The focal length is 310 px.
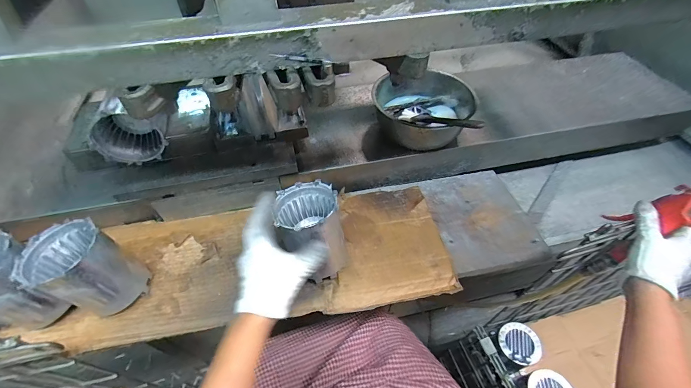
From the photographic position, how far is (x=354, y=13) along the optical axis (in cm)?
31.9

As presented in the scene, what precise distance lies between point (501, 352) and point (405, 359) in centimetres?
27.9

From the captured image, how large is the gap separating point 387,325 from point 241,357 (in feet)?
1.14

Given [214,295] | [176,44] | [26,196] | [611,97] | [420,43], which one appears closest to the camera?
[176,44]

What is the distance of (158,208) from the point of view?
20.69 inches

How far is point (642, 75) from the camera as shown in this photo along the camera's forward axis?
2.454 ft

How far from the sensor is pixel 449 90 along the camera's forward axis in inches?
24.98

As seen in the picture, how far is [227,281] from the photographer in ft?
1.59

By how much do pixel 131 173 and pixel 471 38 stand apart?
1.698 feet

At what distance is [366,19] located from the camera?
0.32 metres

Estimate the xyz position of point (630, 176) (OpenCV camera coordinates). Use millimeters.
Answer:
(639, -39, 702)

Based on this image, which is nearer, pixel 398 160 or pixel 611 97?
pixel 398 160

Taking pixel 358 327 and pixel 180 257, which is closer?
pixel 180 257

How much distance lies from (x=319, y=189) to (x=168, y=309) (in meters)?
0.28

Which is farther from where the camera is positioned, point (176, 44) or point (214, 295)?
point (214, 295)

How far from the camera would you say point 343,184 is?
611 mm

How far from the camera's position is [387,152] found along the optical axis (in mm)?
610

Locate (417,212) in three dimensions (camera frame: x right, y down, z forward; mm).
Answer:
(128, 33, 560)

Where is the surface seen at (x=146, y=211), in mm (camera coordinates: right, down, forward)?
(-349, 31, 548)

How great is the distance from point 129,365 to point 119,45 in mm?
1188

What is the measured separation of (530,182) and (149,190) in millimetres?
755

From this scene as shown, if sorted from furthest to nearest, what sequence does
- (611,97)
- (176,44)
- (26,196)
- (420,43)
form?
(611,97)
(26,196)
(420,43)
(176,44)

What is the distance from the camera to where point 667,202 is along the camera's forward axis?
42.1 cm
